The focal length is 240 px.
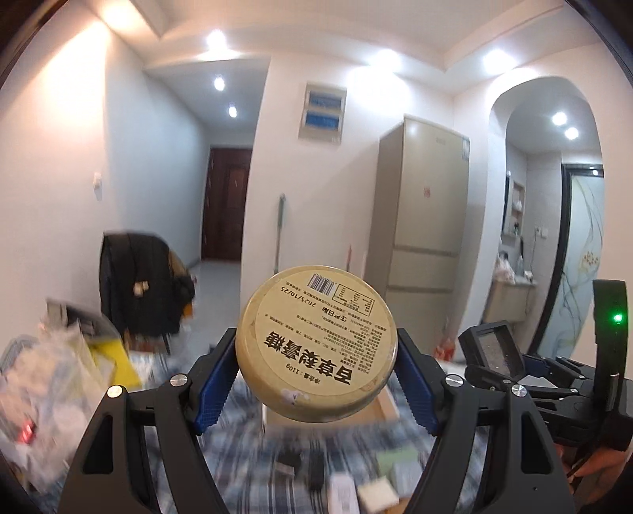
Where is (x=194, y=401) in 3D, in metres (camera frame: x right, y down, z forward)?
(-0.040, 0.044, 0.064)

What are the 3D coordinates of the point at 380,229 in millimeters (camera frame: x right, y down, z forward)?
(437, -259, 1609)

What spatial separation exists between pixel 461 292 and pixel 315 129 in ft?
5.524

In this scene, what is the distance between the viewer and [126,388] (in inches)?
12.17

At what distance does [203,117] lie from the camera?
2952 mm

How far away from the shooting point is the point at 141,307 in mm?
1172

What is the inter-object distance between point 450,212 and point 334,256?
898 mm

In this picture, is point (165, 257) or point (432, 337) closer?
point (165, 257)

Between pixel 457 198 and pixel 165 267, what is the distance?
187.3 cm

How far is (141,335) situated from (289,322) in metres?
1.633

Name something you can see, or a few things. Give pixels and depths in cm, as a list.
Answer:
- round beige tin (316, 344): 8.9 cm

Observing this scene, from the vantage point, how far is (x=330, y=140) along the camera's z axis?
1.643 metres

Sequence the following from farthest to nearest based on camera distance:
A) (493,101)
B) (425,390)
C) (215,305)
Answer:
(215,305) → (493,101) → (425,390)

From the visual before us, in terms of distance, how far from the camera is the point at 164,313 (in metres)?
1.260

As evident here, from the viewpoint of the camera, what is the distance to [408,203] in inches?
51.82

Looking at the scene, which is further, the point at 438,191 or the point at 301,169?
the point at 301,169

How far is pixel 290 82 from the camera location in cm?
149.0

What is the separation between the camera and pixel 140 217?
201.1 centimetres
